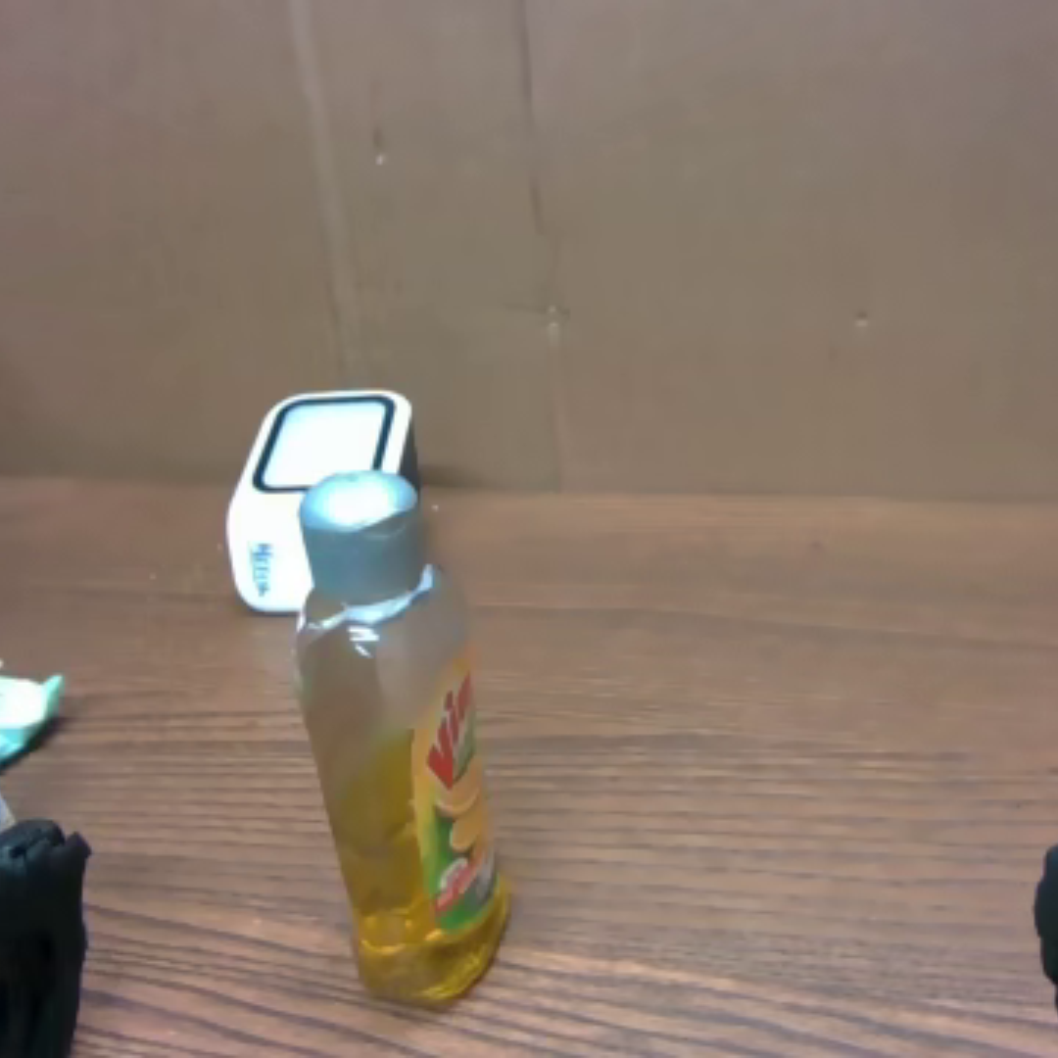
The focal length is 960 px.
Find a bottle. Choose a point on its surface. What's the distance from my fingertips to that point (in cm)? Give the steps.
Where the fingertips would meet: at (582, 874), depth ≈ 9.5 cm
Bottle: at (380, 642), depth ≈ 24.9 cm
Forward = object depth − fingertip depth = 24.9 − 9.5 = 15.4 cm
Right of the fingertips ≈ -5.3 cm
Down from the fingertips ≈ -0.4 cm
Total distance = √(forward² + right² + down²) = √(15.4² + (-5.3)² + (-0.4)²) = 16.3 cm
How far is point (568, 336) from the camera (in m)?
0.610
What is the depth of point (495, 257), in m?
0.600
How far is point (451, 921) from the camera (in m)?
0.283
